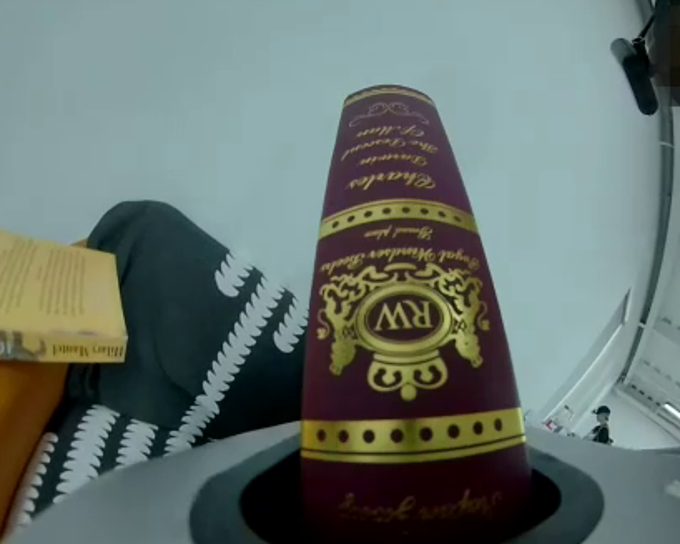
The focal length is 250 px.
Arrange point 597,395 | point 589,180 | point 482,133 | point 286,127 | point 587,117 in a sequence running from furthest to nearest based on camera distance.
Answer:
point 597,395 → point 589,180 → point 587,117 → point 482,133 → point 286,127

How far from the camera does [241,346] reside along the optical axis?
40.6 cm

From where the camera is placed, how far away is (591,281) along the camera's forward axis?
33.16 inches

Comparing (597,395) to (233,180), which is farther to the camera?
(597,395)

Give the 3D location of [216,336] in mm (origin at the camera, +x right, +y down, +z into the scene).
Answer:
(-198, 98, 388)

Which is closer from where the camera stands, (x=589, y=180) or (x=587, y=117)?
(x=587, y=117)

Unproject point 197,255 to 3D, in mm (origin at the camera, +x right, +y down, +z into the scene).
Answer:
(-219, -28, 378)

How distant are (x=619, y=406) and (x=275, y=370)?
6321 millimetres

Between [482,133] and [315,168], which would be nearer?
[315,168]

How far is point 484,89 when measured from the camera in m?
0.436

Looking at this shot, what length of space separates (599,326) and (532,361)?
0.877 meters

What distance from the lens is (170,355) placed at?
35.5 cm

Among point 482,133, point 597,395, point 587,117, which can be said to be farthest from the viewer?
point 597,395

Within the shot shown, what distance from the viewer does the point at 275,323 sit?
16.90 inches

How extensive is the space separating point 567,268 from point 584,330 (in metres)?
0.700

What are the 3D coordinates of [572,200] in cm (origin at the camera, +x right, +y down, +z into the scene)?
(77.3, -27.5, 62.1)

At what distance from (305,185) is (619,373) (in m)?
5.794

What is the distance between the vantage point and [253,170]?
402mm

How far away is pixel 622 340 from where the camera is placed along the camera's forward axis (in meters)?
1.940

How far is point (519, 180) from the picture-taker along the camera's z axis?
1.760ft

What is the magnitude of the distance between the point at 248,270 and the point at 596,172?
1163 millimetres

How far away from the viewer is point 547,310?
0.783 meters

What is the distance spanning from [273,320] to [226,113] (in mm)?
337
